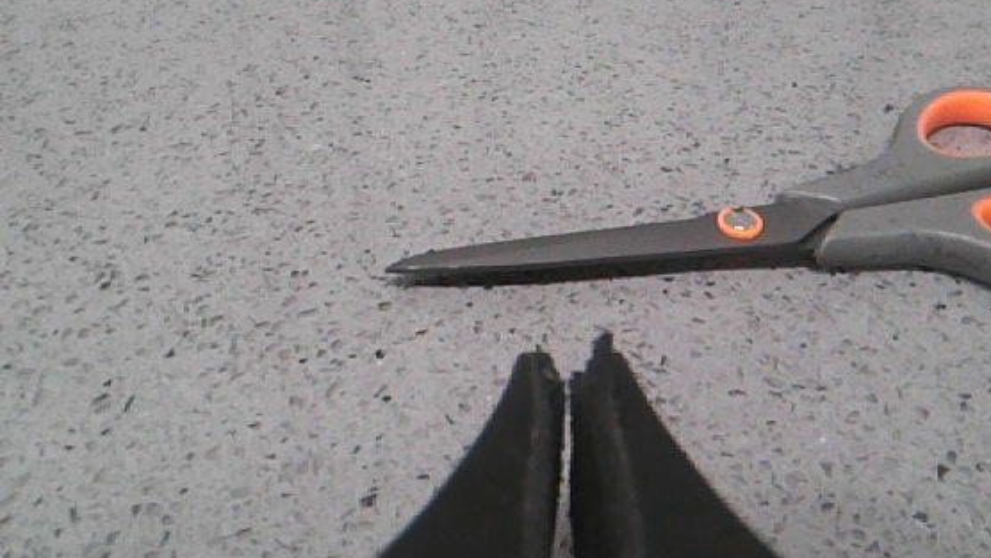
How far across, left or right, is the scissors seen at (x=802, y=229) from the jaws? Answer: 0.056 metres right
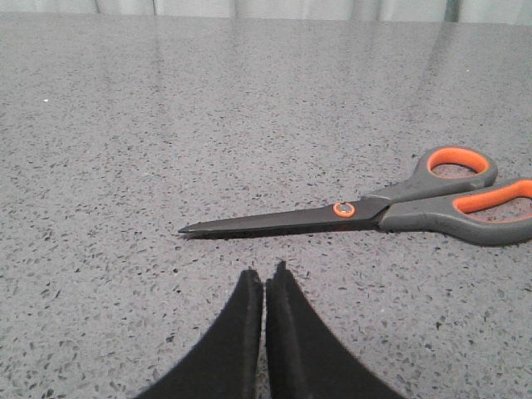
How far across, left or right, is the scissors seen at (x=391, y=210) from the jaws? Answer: 0.065 metres right
